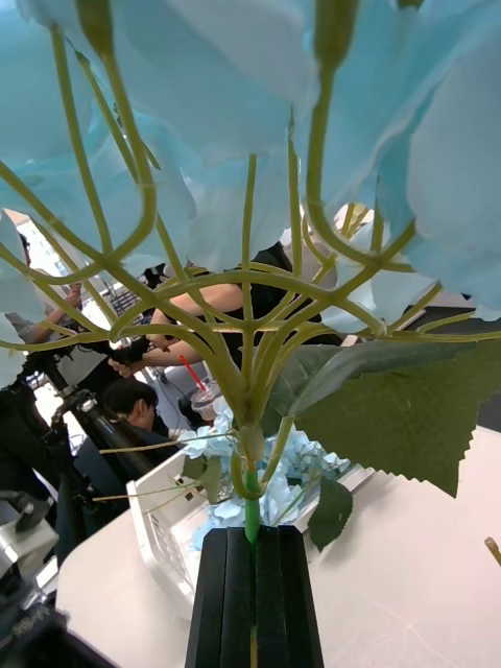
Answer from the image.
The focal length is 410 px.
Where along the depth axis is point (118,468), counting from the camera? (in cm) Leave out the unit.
116.5
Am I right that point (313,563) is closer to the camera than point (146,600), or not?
Yes
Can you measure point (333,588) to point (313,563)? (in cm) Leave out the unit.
5.2
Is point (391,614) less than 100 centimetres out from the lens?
Yes
